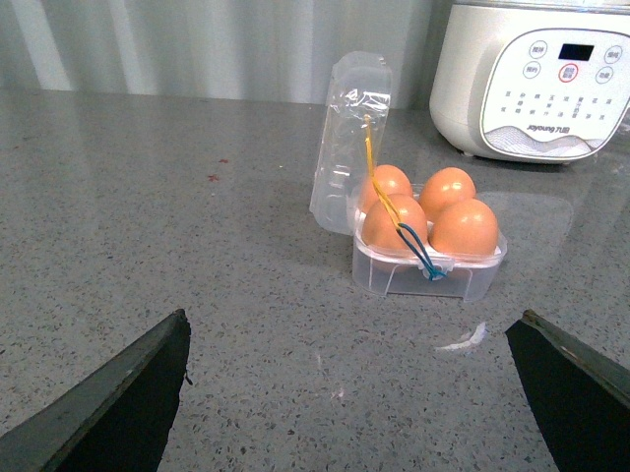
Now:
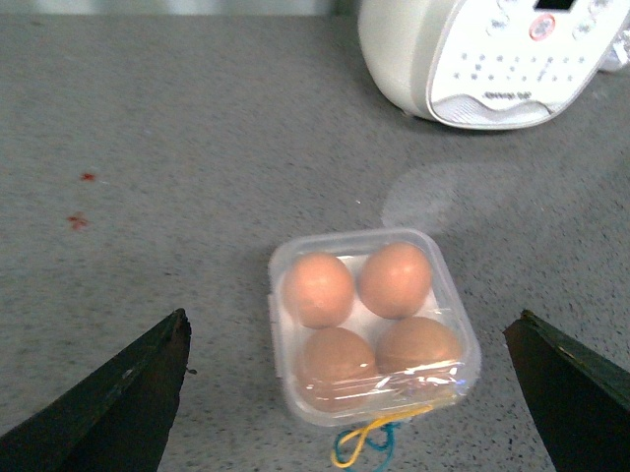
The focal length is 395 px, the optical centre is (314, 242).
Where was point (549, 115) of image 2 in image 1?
[590, 150]
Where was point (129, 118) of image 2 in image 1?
[255, 140]
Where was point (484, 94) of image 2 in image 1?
[529, 127]
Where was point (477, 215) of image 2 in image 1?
[525, 209]
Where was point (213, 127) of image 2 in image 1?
[314, 148]
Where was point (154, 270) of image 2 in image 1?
[261, 203]
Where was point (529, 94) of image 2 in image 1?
[567, 129]
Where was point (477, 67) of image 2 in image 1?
[520, 103]
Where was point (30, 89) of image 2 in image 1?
[193, 125]
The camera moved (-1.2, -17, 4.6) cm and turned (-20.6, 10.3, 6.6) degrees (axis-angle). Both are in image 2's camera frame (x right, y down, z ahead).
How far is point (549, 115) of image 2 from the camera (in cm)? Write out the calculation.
Match in image 1: (590, 150)
Lens distortion: small
Without the rotation = (590, 150) rotated by (20.6, -10.3, -6.6) degrees = (510, -32)
Parallax in y = -32 - 115 = -147 px
Pixels from centre = -32 - 242 = -274 px
Depth = (focal length · move down - pixels from centre · move ahead) / parallax = (395 · (-17) - (-274) · 4.6) / (-147) = (-6715 - (-1260.4)) / (-147) = -5454.6 / (-147) = 37.1 cm
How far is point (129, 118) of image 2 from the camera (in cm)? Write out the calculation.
Match in image 1: (255, 140)
Lens distortion: small
Without the rotation = (255, 140) rotated by (20.6, -10.3, -6.6) degrees = (136, -32)
Parallax in y = -32 - 118 = -150 px
Pixels from centre = -32 - 242 = -274 px
Depth = (focal length · move down - pixels from centre · move ahead) / parallax = (395 · (-17) - (-274) · 4.6) / (-150) = (-6715 - (-1260.4)) / (-150) = -5454.6 / (-150) = 36.4 cm
